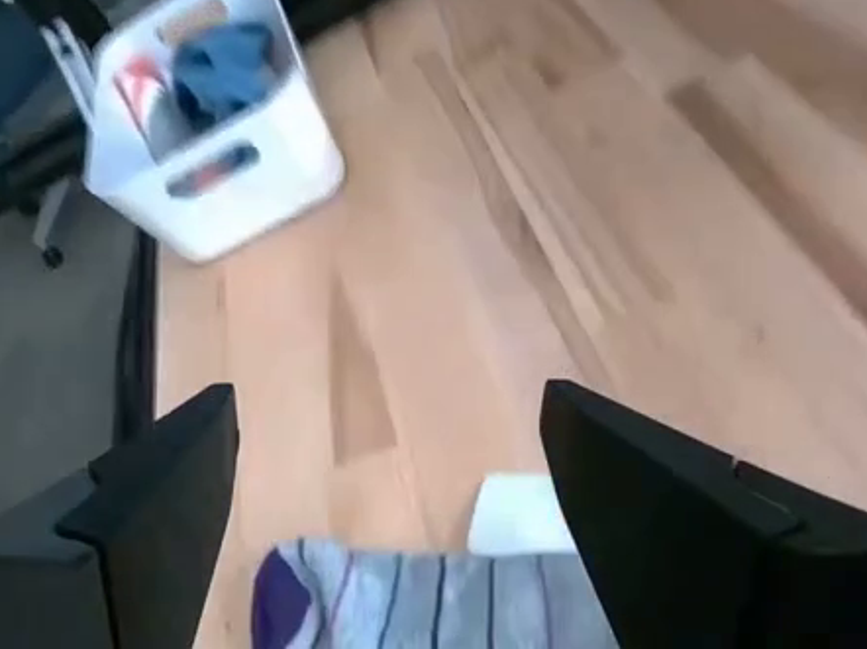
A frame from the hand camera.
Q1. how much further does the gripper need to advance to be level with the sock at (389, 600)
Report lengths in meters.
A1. about 0.085 m

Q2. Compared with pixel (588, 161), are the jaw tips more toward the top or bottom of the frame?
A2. bottom

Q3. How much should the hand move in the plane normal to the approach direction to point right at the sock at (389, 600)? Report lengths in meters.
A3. right: 0.008 m; down: 0.134 m

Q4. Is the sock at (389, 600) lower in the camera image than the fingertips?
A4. yes

